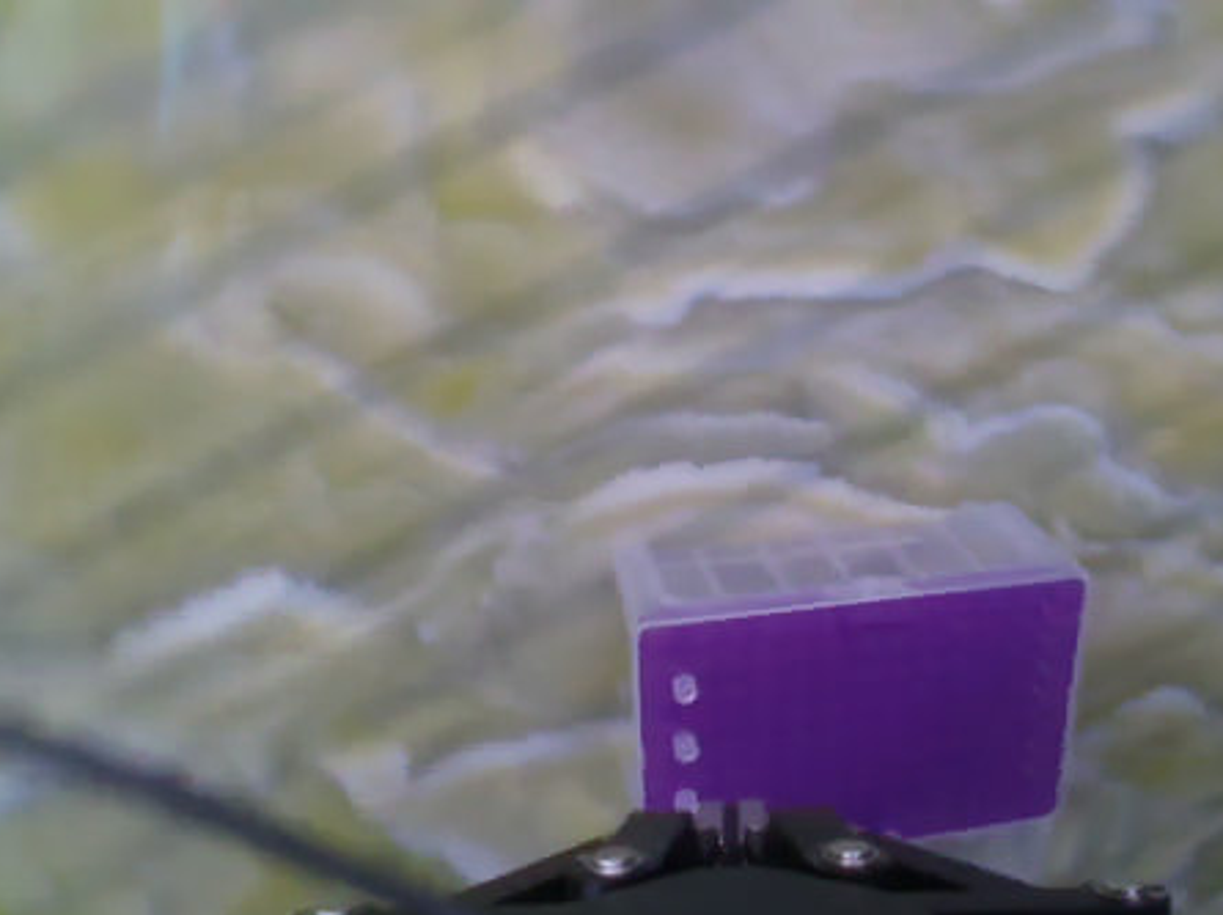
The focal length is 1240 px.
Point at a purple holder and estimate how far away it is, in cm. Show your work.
Location: (861, 655)
Edges: (639, 699), (1074, 659)
Size in the image = sqrt((1074 - 639)^2 + (699 - 659)^2) = 437 px
Physical size ≈ 11.8 cm
Depth = focal length * physical size / size in the image = 1240 * 11.8 / 437 = 33.5 cm
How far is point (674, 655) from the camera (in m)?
0.305
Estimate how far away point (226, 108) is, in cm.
26.7
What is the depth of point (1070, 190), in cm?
32.4
